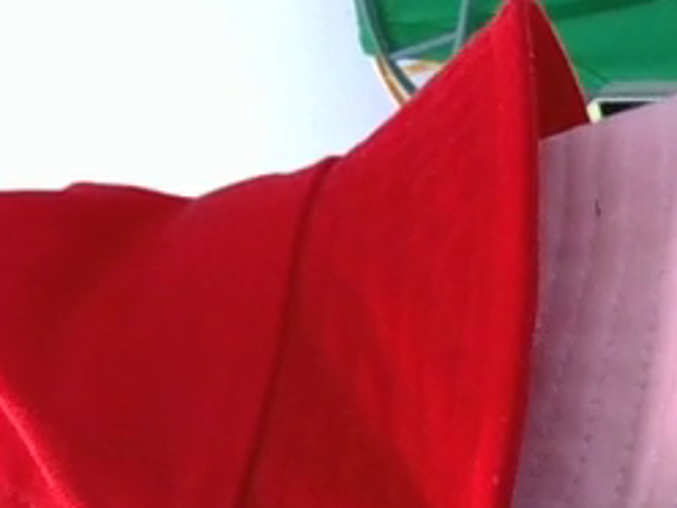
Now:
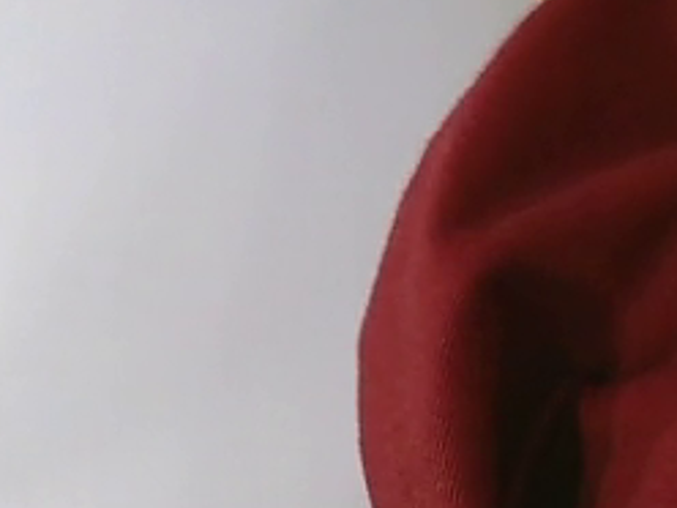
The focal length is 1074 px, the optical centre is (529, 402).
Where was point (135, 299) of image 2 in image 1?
hidden
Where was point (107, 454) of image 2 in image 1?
out of view
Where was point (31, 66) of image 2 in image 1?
hidden
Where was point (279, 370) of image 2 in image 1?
hidden
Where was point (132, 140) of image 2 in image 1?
hidden
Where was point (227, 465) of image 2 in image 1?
out of view
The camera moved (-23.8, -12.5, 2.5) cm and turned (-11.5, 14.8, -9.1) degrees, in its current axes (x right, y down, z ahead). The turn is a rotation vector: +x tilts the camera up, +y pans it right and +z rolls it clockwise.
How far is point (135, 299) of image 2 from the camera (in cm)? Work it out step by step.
Match in image 1: hidden, so can't triangulate
Depth ≈ 75.1 cm
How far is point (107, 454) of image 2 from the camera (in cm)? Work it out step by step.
Match in image 1: out of view, so can't triangulate
Depth ≈ 78.7 cm
